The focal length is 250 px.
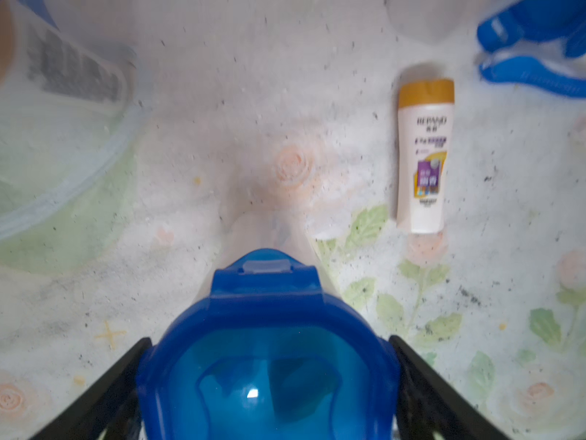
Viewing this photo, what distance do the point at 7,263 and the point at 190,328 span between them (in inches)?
11.63

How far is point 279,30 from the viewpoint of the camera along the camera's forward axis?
20.6cm

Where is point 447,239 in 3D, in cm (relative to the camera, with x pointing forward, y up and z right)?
(26.1, -1.8, 15.2)

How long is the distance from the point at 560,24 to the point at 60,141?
0.444 metres

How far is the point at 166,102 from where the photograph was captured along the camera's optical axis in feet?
0.676

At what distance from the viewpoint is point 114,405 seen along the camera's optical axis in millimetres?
59

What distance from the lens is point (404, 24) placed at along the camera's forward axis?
0.712 feet

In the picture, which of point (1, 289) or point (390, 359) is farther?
point (1, 289)

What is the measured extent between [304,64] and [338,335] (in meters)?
0.214

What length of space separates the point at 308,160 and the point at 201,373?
0.628 feet

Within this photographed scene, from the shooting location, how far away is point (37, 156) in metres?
0.202

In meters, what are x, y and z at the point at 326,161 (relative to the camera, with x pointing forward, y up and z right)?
(0.232, 0.052, 0.030)

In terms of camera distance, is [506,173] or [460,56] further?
[506,173]

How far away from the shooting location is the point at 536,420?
31.8cm

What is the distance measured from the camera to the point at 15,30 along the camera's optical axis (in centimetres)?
10.0

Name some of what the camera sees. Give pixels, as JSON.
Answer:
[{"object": "blue lid", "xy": [271, 362]}]

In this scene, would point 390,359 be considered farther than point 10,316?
No

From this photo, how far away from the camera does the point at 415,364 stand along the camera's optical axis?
7.2 centimetres
